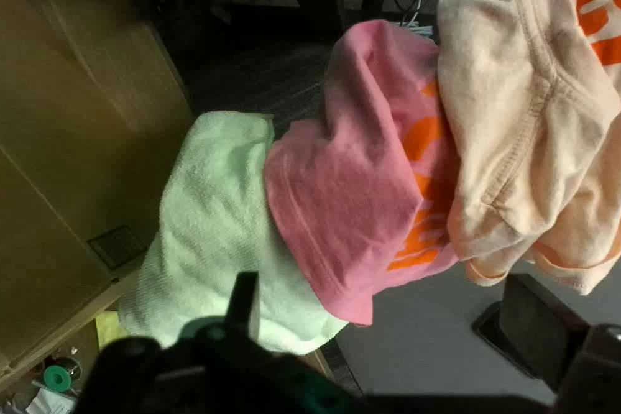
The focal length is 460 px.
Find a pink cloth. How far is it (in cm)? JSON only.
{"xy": [362, 163], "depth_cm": 25.7}
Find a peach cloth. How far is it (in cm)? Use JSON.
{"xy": [566, 70], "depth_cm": 21.6}
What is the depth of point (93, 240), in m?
0.441
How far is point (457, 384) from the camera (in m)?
0.848
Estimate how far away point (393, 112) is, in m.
0.261
